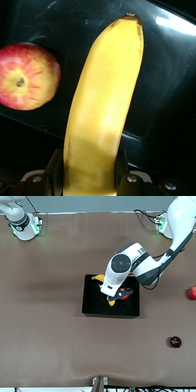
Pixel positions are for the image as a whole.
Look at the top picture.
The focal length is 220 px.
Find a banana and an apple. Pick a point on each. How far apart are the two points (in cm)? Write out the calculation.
Banana: at (101, 118), depth ~ 13.5 cm
Apple: at (22, 76), depth ~ 21.6 cm
Gap across the image ~ 8.4 cm
Depth gap = 21.6 - 13.5 = 8.1 cm
Total distance = sqrt(gap across the image**2 + depth gap**2) = sqrt(8.4**2 + 8.1**2) = 11.7 cm
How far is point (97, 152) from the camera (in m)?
0.14
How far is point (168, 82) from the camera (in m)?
0.29
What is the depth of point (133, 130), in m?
0.31
